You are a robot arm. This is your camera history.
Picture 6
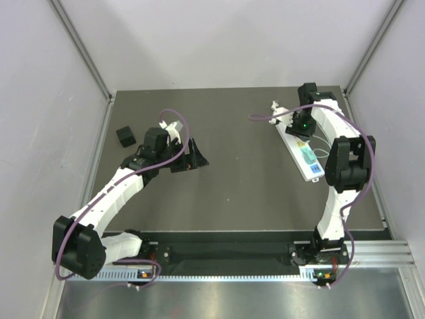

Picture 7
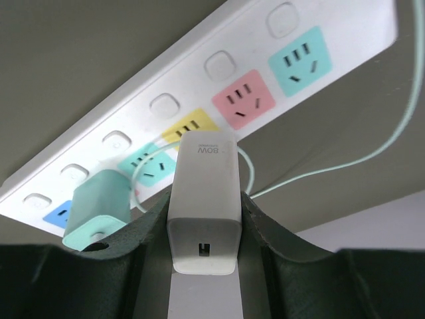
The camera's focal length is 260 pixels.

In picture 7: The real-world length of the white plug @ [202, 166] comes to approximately 3.0 in.
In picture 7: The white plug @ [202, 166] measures 1.2 in across.
